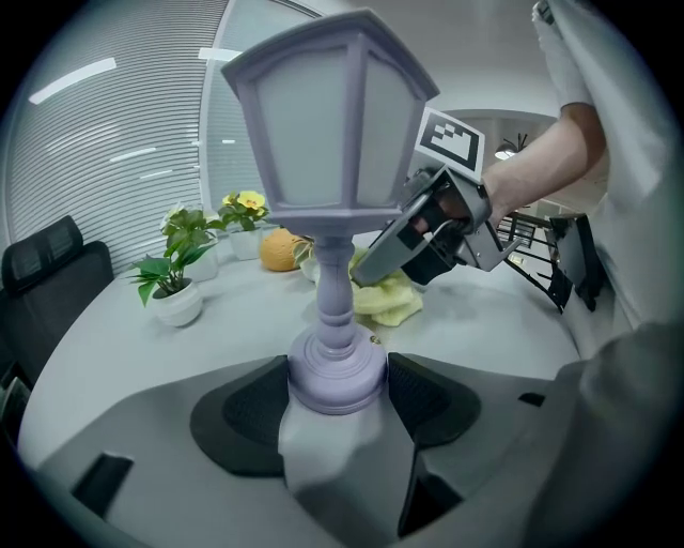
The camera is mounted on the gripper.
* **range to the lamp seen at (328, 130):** 3.3 centimeters.
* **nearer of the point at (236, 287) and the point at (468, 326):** The point at (468, 326).
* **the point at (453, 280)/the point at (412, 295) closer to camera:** The point at (412, 295).
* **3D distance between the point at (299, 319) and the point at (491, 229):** 21.8 centimeters.
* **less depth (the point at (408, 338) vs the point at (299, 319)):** The point at (408, 338).
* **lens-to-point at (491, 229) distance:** 12.3 centimeters.
